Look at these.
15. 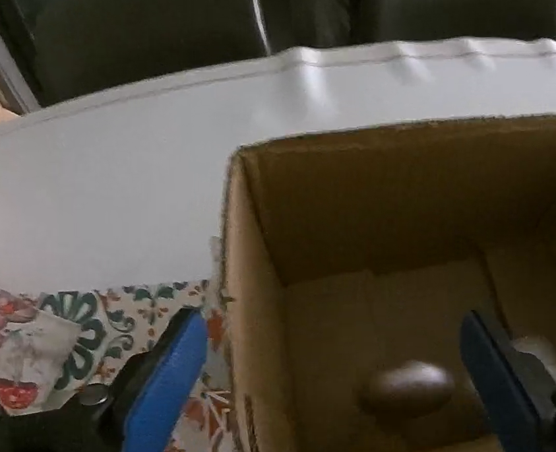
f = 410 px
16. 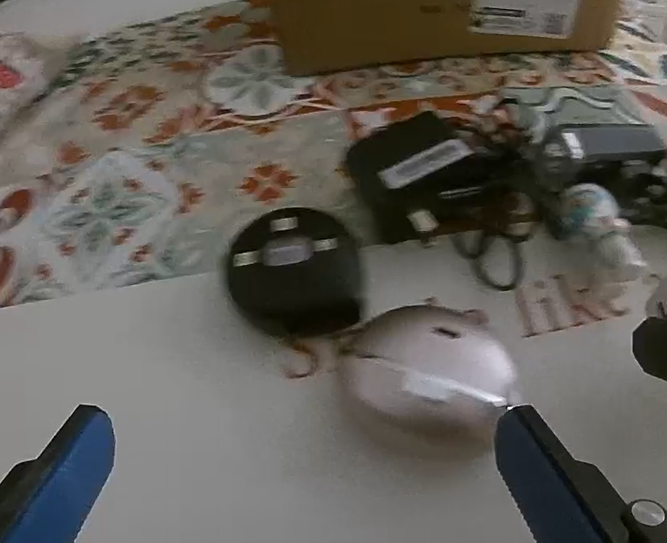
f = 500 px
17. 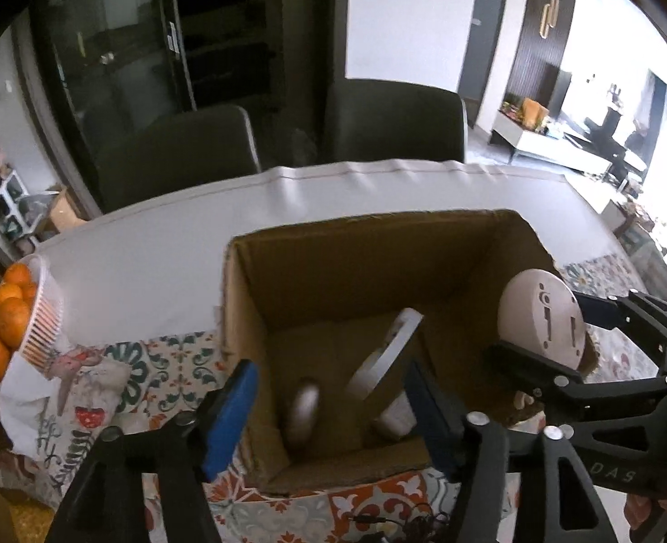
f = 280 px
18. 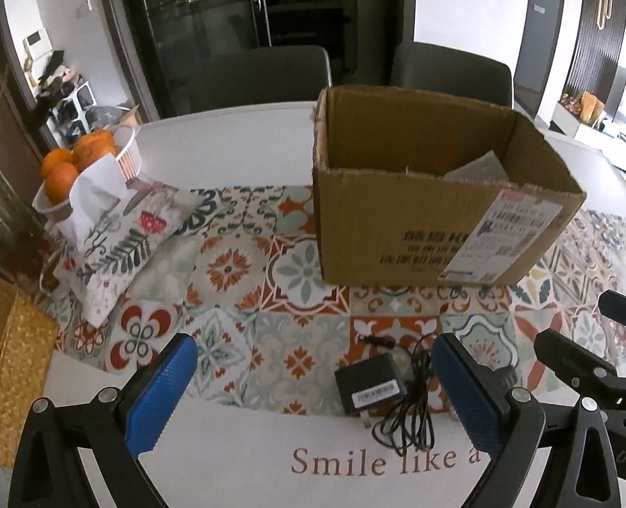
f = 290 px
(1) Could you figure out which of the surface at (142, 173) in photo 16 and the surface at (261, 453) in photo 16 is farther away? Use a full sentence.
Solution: Given the surface at (142, 173) in photo 16 and the surface at (261, 453) in photo 16, the farther one from the lens is the surface at (142, 173) in photo 16.
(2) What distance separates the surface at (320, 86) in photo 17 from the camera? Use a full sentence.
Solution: The depth at the surface at (320, 86) in photo 17 is 1.238 m.
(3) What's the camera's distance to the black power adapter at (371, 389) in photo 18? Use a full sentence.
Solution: The distance from the camera to the black power adapter at (371, 389) in photo 18 is 0.207 m.
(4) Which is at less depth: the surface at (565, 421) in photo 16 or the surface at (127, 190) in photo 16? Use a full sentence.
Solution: Depth-wise, of the surface at (565, 421) in photo 16 and the surface at (127, 190) in photo 16, the nearer is the surface at (565, 421) in photo 16.
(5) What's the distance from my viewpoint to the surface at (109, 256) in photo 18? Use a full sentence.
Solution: Relative to the camera, the surface at (109, 256) in photo 18 sits at a depth of 0.276 m.
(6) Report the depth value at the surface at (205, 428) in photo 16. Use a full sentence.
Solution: The surface at (205, 428) in photo 16 has a depth from the camera of 0.176 m.
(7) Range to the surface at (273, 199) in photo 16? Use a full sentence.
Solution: The surface at (273, 199) in photo 16 has a depth from the camera of 0.238 m.
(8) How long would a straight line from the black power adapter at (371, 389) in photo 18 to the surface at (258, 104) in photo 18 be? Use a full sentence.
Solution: The black power adapter at (371, 389) in photo 18 and the surface at (258, 104) in photo 18 sit about 0.648 m from each other.
